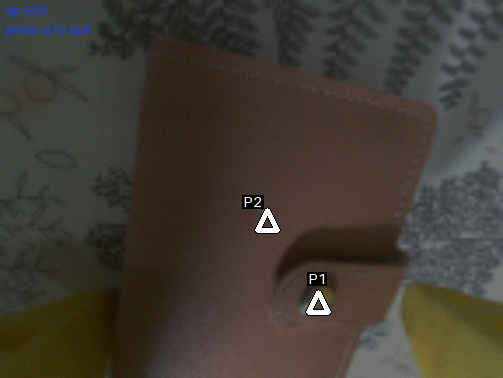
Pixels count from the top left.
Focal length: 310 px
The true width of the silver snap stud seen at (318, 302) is 0.01 metres.
